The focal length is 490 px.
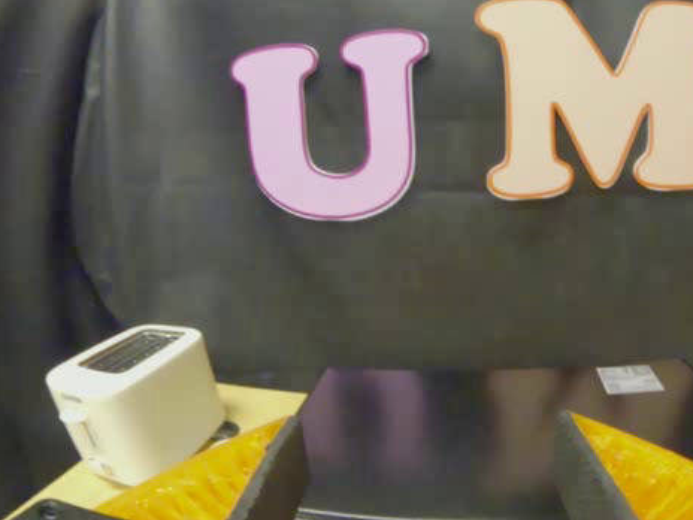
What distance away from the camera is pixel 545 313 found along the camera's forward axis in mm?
665

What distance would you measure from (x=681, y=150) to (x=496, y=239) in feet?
1.024

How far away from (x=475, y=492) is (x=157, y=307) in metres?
0.717

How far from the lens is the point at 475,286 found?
2.238 feet

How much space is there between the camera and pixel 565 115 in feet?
1.924

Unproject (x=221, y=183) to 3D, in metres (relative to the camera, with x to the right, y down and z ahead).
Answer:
(-0.199, -0.134, 0.745)

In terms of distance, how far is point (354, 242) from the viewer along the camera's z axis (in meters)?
0.713

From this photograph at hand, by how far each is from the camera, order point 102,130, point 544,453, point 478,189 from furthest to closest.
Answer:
1. point 102,130
2. point 478,189
3. point 544,453

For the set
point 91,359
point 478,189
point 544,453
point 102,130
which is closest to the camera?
point 544,453

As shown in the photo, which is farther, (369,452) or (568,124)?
(568,124)

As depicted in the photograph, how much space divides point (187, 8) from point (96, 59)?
9.02 inches

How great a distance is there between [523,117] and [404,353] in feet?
1.429

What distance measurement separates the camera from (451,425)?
339 millimetres

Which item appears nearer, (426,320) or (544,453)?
(544,453)

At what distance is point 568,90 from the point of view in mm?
576

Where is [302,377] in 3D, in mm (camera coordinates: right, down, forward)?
(-78, 224, 799)

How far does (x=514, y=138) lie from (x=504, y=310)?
28.3cm

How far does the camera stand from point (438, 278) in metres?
0.694

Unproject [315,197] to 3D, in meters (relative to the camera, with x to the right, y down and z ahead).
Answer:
(-0.046, -0.103, 0.712)

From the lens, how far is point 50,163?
2.559 feet

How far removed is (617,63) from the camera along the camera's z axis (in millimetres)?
545

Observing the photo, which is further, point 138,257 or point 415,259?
point 138,257

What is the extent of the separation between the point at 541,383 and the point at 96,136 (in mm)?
841
